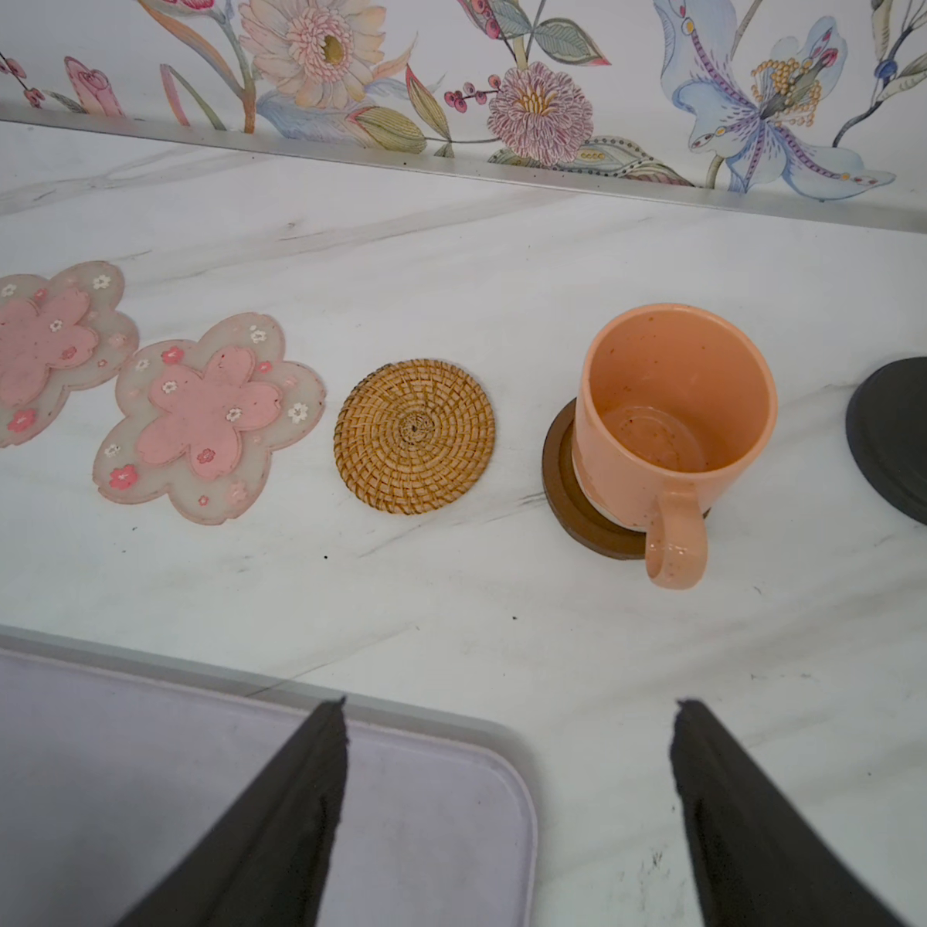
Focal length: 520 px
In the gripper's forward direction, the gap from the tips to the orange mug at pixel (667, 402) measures 23.2 centimeters.
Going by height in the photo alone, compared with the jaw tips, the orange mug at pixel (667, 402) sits higher.
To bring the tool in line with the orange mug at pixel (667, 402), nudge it right.
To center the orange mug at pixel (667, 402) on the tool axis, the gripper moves 9.5 centimeters right and 3.2 centimeters down.
